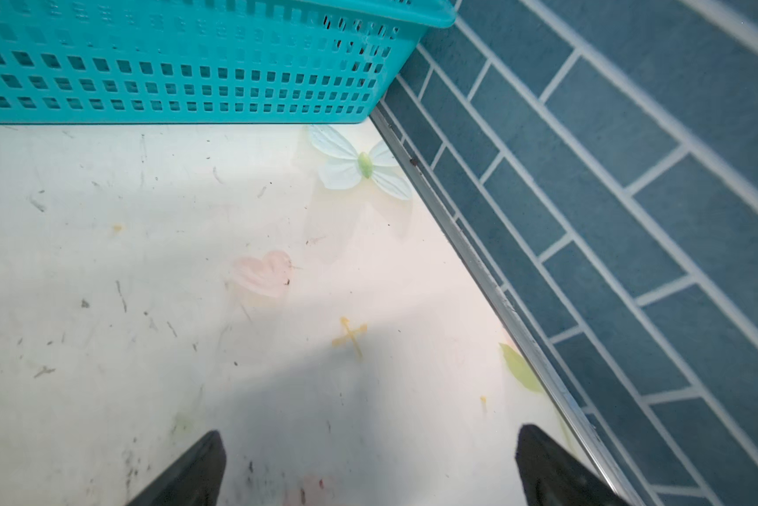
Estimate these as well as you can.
1. Give the end-effector-frame move to the teal perforated basket at column 42, row 60, all three parts. [centimeters]
Left 17.3cm, up 11.0cm and forward 12.4cm.
